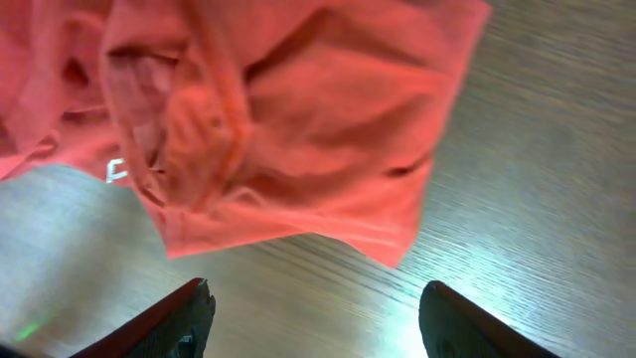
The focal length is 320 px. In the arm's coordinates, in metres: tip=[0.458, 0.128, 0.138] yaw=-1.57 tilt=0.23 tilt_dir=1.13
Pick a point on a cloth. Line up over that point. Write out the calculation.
Cloth: pixel (256, 108)
Spot straight below the gripper: (357, 168)
Offset right in the picture ≈ -0.069 m
Offset up in the picture ≈ 0.037 m
Picture right, in the arm's axes = (cos(yaw), sin(yaw)) = (cos(-1.57), sin(-1.57)) = (0.001, -1.000)
Picture up, in the arm's axes = (-sin(yaw), cos(yaw)) = (1.000, 0.001)
Move = offset right · picture right + offset up · picture up = -0.069 · (0.001, -1.000) + 0.037 · (1.000, 0.001) = (0.037, 0.069) m
New position = tip + move = (0.458, 0.128) + (0.037, 0.069) = (0.495, 0.197) m
Distance to move = √(0.037² + 0.069²) = 0.078 m
Lined up already (within 0.02 m)? 0.078 ≥ 0.02, so no
